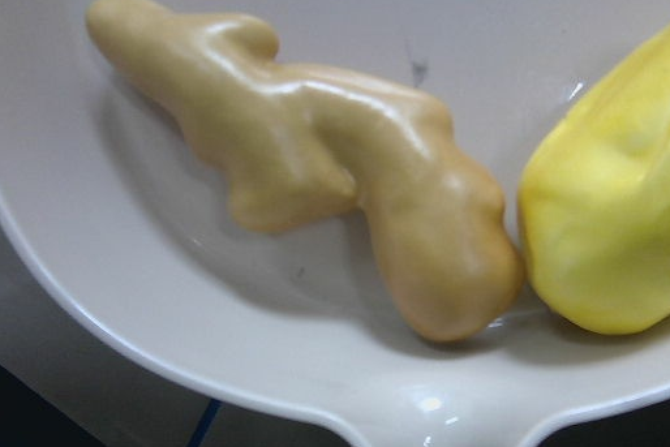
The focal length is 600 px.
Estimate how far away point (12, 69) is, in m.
0.157
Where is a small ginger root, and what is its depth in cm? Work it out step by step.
Location: (312, 142)
Edges: (254, 230), (351, 72)
Span in pixels = sqrt((351 - 254)**2 + (230 - 72)**2) = 185 px
True span ~ 5.1 cm
Depth = focal length * true span / span in pixels = 600 * 5.1 / 185 = 16.5 cm
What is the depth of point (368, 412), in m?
0.144
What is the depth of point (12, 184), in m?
0.148
